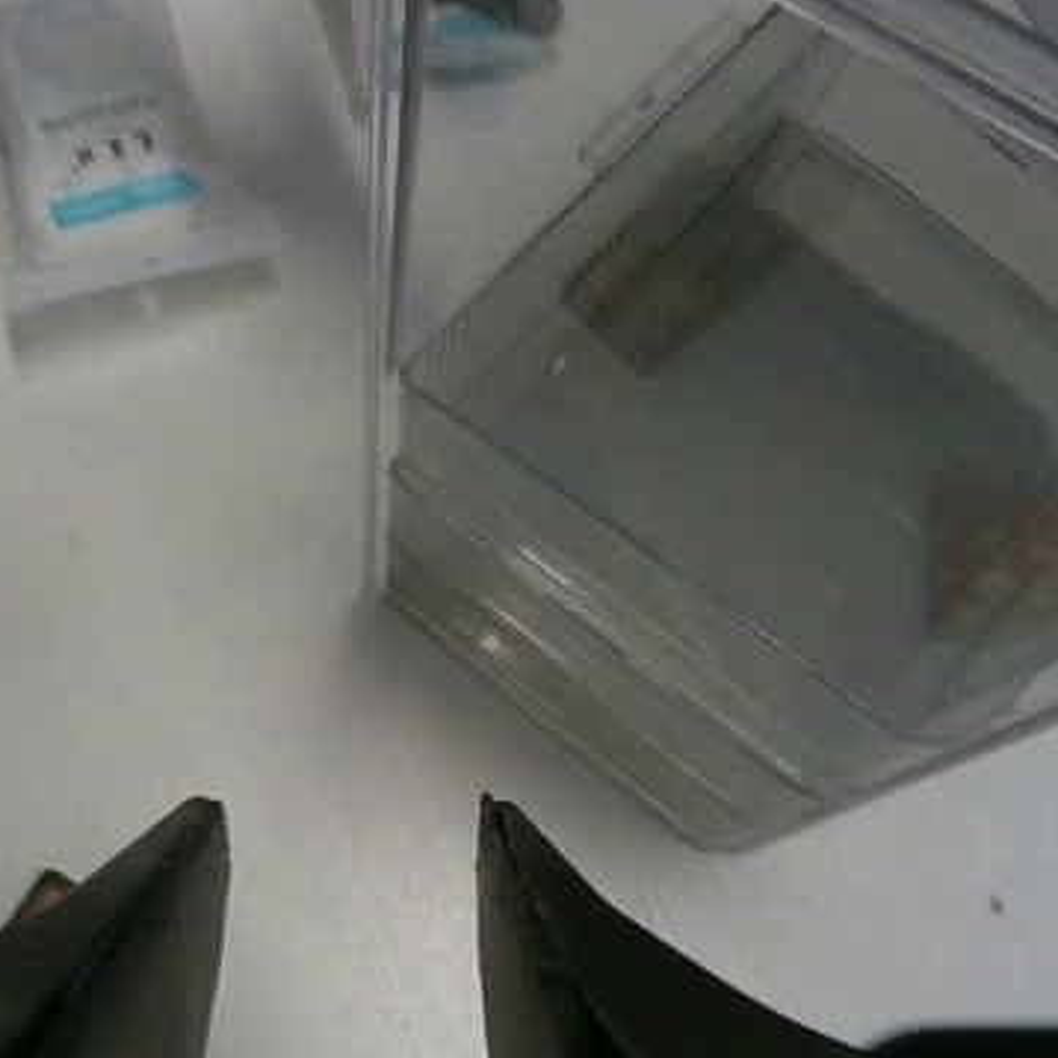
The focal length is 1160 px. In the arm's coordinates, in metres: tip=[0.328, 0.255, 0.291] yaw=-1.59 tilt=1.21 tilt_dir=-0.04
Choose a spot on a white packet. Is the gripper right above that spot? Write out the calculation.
White packet: pixel (125, 202)
Where the gripper would land: (337, 989)
Gap right in the picture ~ -0.091 m
Gap up in the picture ~ 0.297 m
Picture right, in the arm's axes = (cos(yaw), sin(yaw)) = (cos(-1.59), sin(-1.59)) = (-0.019, -1.000)
Picture up, in the arm's axes = (-sin(yaw), cos(yaw)) = (1.000, -0.019)
Move = gap right * picture right + gap up * picture up = -0.091 * (-0.019, -1.000) + 0.297 * (1.000, -0.019) = (0.299, 0.085) m
Goal = tip + move = (0.328, 0.255) + (0.299, 0.085) = (0.627, 0.340) m
Length of the move = sqrt(0.299**2 + 0.085**2) = 0.311 m
Lined up (within 0.02 m)? 0.311 >= 0.02, so no
